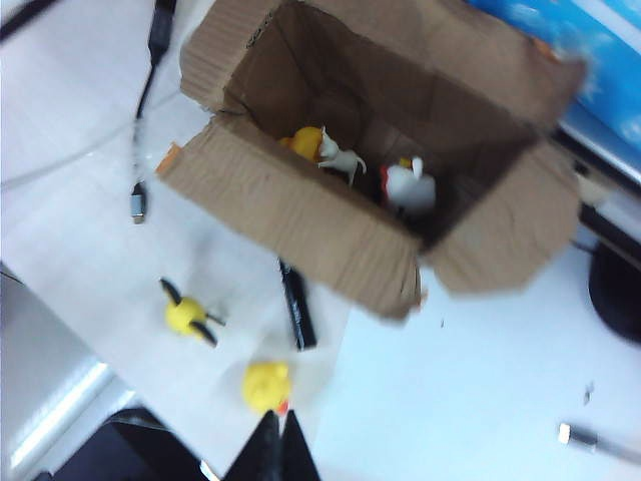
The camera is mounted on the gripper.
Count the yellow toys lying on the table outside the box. There are two yellow toys outside the box.
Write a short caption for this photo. Small toys in and around an open cardboard box
Range to the doll @ (341, 158)? About 404 millimetres.
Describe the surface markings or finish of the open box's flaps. Plain brown cardboard
I'd like to know how much farther the spot at (566, 443) is than the spot at (244, 192) from where the camera is. About 59 millimetres.
The spot at (232, 407) or the spot at (236, 201): which one is nearer the camera? The spot at (236, 201).
In this picture, how far from the camera is the paper box @ (300, 215)? About 303 millimetres.
